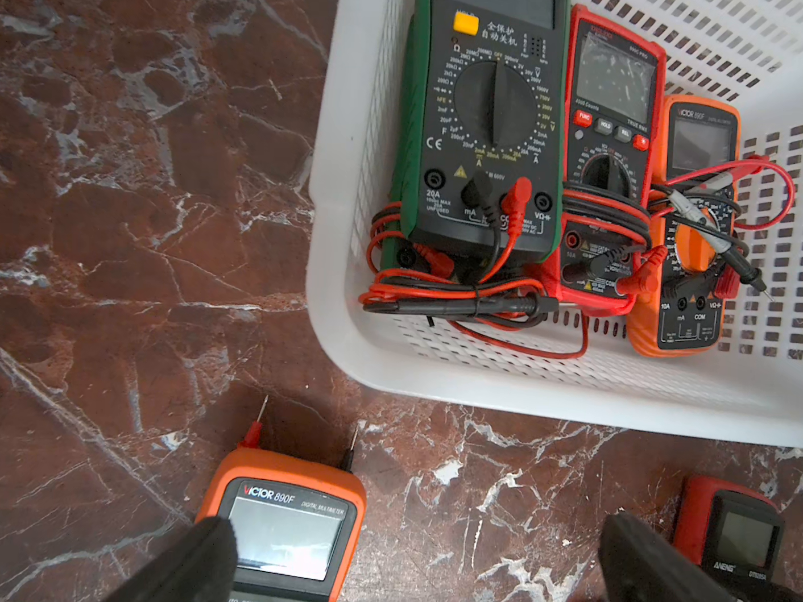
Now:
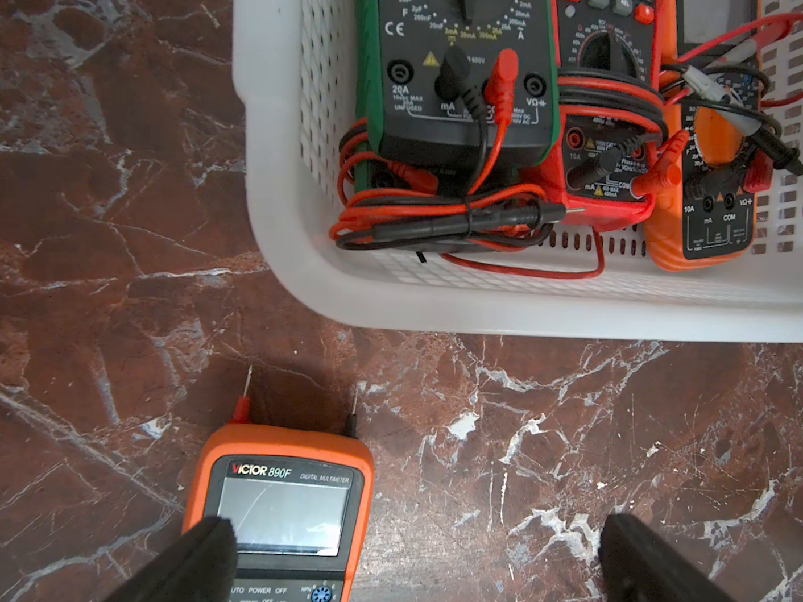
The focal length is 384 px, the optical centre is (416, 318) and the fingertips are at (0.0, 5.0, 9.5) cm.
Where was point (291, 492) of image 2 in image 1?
[291, 517]
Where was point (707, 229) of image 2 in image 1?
[679, 325]
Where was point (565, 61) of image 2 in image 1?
[571, 175]
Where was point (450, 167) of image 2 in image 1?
[465, 254]
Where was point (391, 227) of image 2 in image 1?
[411, 304]
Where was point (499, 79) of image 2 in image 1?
[514, 200]
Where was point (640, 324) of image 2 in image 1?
[610, 412]
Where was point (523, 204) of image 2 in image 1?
[523, 296]
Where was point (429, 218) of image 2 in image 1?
[443, 300]
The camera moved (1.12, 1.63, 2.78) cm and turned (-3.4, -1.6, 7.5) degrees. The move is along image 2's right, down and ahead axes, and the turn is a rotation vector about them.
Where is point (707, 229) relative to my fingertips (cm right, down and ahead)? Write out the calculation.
Match in image 1: (679, 325)
Lens distortion: small, but non-square pixels can throw off triangulation
Depth: about 24.8 cm
Right of the camera: about 18.8 cm
Down from the camera: about -5.4 cm
From the fingertips = (right, down, depth) - fingertips = (18.8, -5.4, 24.8) - (0.0, 5.0, 9.5) = (18.8, -10.4, 15.3) cm
Is that point where the fingertips would close? no
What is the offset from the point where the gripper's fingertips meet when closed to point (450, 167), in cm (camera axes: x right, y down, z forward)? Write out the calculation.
Match in image 1: (465, 254)
Lens distortion: small
With the camera's turn undone = (465, 254) rotated by (3.4, 1.6, -7.5) degrees = (466, 223)
Disparity in y = 223 - 167 = 56 px
Pixels from centre = 223 - 318 = -95 px
Depth = (focal length * move down - pixels from centre * move ahead) / disparity = (384 * 1.63 - (-95) * 2.78) / 56 = (625.92 - (-264.1)) / 56 = 890.02 / 56 = 15.9 cm
Right of the camera: about 1.4 cm
Down from the camera: about -5.8 cm
From the fingertips = (right, down, depth) - fingertips = (1.4, -5.8, 15.9) - (0.0, 5.0, 9.5) = (1.4, -10.8, 6.4) cm
Is that point where the fingertips would close? no
